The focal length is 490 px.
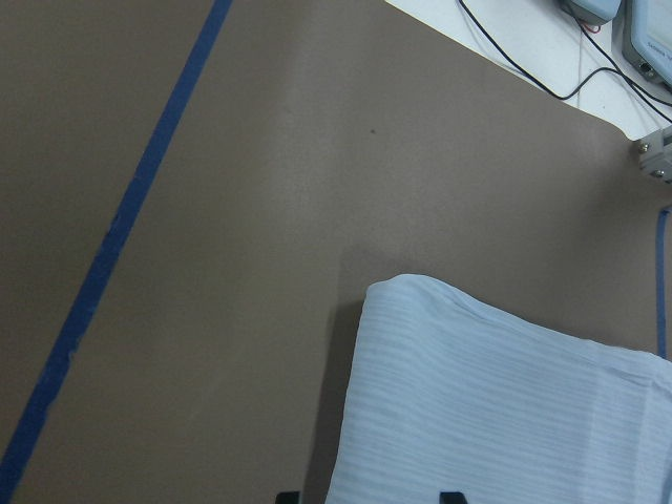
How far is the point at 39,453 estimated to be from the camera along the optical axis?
213mm

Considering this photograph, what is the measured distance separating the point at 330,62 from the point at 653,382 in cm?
33.8

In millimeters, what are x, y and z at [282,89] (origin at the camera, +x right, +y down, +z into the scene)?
(-35, -107, 315)

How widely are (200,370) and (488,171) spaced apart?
250 mm

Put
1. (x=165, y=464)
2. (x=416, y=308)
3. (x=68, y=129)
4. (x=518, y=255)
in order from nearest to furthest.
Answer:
(x=165, y=464) < (x=68, y=129) < (x=416, y=308) < (x=518, y=255)

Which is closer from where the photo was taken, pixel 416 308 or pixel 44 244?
pixel 44 244

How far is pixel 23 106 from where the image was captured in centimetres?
25.1

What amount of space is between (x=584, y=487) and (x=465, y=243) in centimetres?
17.7

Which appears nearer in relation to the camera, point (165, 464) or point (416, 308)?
point (165, 464)

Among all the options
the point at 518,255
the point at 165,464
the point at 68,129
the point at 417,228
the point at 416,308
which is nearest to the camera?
the point at 165,464

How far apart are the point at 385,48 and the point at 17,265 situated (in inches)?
10.90

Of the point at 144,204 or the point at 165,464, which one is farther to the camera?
the point at 144,204

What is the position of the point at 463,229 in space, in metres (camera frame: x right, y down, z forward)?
(0.089, -0.018, 0.342)

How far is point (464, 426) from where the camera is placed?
0.974 ft

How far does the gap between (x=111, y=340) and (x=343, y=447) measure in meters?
0.132

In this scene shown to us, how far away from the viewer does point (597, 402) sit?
13.53 inches

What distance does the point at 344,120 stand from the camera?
328 millimetres

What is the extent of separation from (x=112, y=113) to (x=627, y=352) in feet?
1.272

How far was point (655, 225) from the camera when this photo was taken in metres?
0.426

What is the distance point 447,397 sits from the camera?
0.299m

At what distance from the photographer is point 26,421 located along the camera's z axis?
0.702 feet

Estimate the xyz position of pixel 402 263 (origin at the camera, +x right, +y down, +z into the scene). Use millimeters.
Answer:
(43, 5, 315)

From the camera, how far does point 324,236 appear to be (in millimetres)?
298
